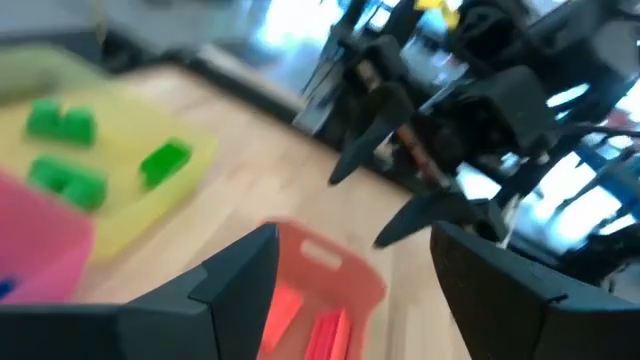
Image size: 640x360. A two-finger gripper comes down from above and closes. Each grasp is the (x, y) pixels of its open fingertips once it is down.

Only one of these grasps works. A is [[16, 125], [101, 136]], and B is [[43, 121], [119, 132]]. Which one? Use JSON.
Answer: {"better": "A", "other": "finger_hits_object"}

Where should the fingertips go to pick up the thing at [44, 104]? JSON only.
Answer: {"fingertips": [[18, 124], [100, 137]]}

